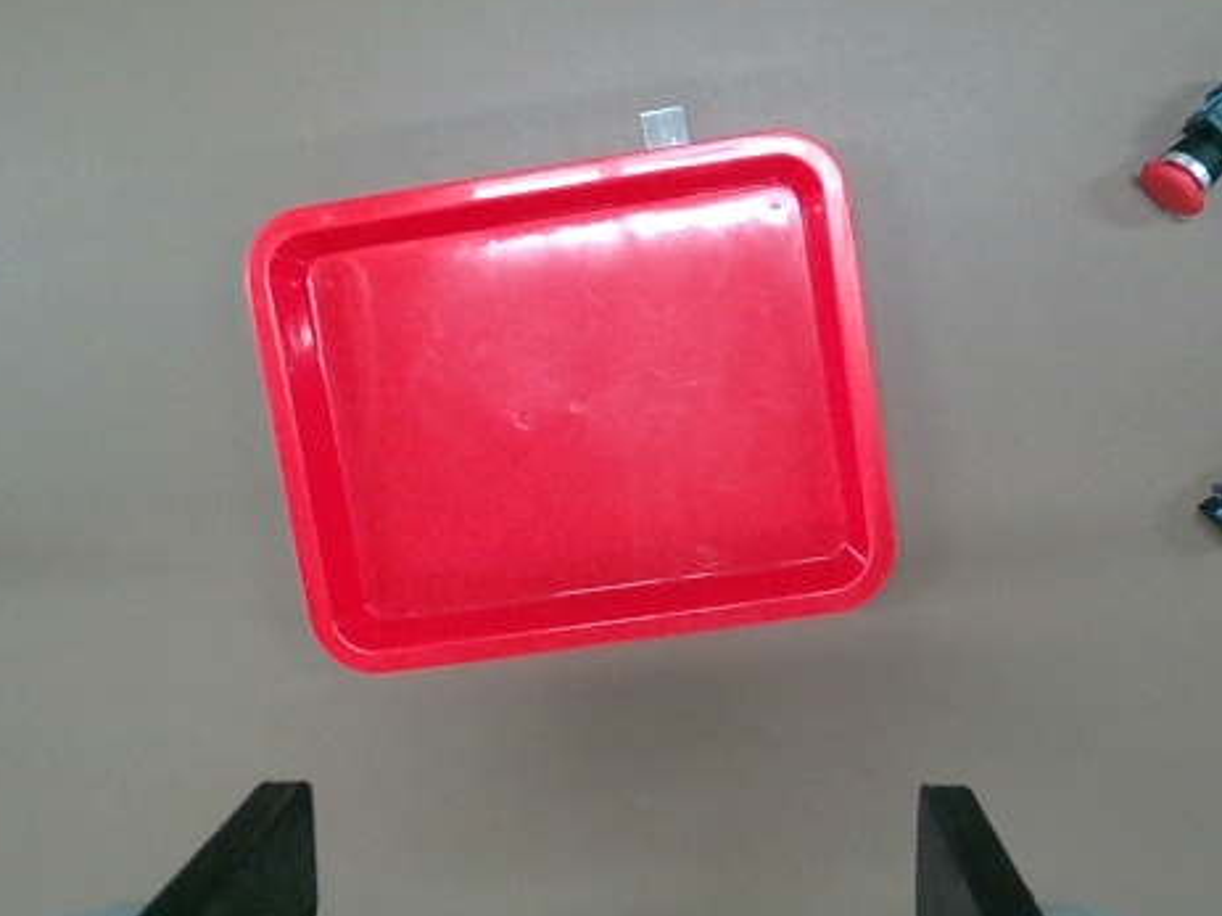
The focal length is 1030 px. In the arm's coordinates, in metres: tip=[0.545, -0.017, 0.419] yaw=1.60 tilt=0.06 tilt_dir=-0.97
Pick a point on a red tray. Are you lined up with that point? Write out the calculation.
Red tray: pixel (574, 394)
Where the gripper would land: (707, 436)
Error right in the image ≈ -0.075 m
Error up in the image ≈ 0.026 m
Image right, in the arm's axes = (cos(yaw), sin(yaw)) = (cos(1.60), sin(1.60)) = (-0.029, 1.000)
Image up, in the arm's axes = (-sin(yaw), cos(yaw)) = (-1.000, -0.029)
Move = error right × image right + error up × image up = -0.075 × (-0.029, 1.000) + 0.026 × (-1.000, -0.029) = (-0.024, -0.076) m
Goal = tip + move = (0.545, -0.017) + (-0.024, -0.076) = (0.521, -0.093) m
Distance to move = √((-0.024)² + (-0.076)²) = 0.080 m
Lined up (within 0.02 m)? 0.080 ≥ 0.02, so no
